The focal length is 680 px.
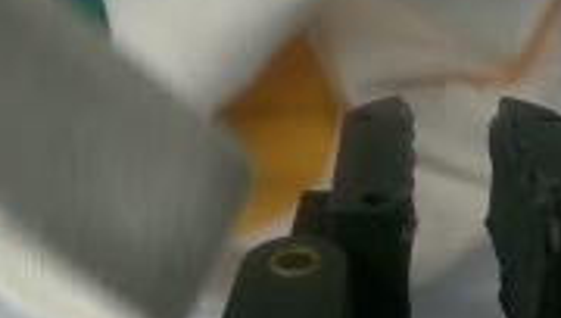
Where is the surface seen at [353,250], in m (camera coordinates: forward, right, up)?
(0.076, 0.008, -0.010)

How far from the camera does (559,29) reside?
234mm

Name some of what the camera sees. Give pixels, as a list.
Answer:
- loose bag strap (17,176)

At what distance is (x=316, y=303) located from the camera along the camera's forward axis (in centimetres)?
6.5

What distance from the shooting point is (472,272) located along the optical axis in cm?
19.5

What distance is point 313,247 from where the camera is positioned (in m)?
0.07

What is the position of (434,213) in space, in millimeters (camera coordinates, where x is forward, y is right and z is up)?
(191, 44, -16)

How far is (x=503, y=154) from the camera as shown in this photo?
0.303 ft

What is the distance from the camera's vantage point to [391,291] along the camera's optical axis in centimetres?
7.7

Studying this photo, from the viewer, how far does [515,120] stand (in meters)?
0.09

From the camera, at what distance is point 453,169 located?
7.50 inches
